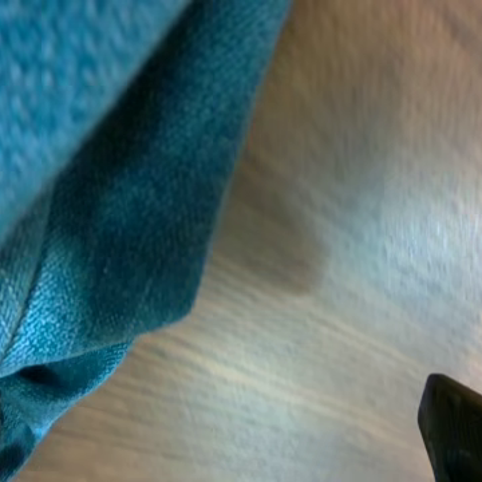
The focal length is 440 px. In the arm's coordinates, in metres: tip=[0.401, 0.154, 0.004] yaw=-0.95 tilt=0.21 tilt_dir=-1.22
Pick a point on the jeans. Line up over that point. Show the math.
Jeans: pixel (83, 178)
Spot straight below the gripper: (198, 347)
Error right in the image ≈ -0.021 m
Error up in the image ≈ 0.048 m
Image right, in the arm's axes = (cos(yaw), sin(yaw)) = (cos(-0.95), sin(-0.95)) = (0.582, -0.813)
Image up, in the arm's axes = (-sin(yaw), cos(yaw)) = (0.813, 0.582)
Move = error right × image right + error up × image up = -0.021 × (0.582, -0.813) + 0.048 × (0.813, 0.582) = (0.027, 0.045) m
New position = tip + move = (0.401, 0.154) + (0.027, 0.045) = (0.428, 0.199) m
Distance to move = √(0.027² + 0.045²) = 0.052 m
Already lined up (within 0.02 m)? 0.052 ≥ 0.02, so no
